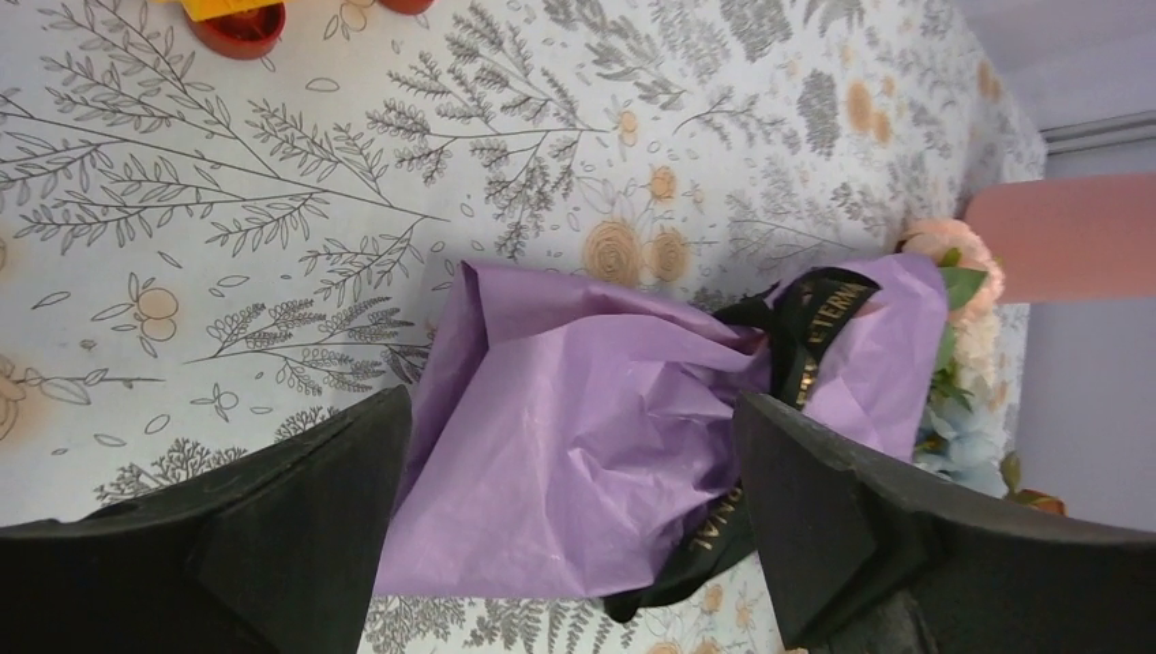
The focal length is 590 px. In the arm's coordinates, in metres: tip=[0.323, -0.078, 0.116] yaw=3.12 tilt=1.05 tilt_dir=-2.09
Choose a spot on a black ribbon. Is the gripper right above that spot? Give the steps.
Black ribbon: pixel (829, 293)
Going straight down, the gripper lands at: (433, 384)
Offset right in the image ~ 0.200 m
Offset up in the image ~ 0.039 m
Image right, in the arm's axes = (cos(yaw), sin(yaw)) = (cos(3.12), sin(3.12)) = (-1.000, 0.022)
Image up, in the arm's axes = (-sin(yaw), cos(yaw)) = (-0.022, -1.000)
Move = offset right * image right + offset up * image up = 0.200 * (-1.000, 0.022) + 0.039 * (-0.022, -1.000) = (-0.201, -0.035) m
Goal = tip + move = (0.323, -0.078) + (-0.201, -0.035) = (0.122, -0.113) m
Length of the move = sqrt((-0.201)**2 + (-0.035)**2) = 0.204 m
Lined up (within 0.02 m)? 0.204 >= 0.02, so no
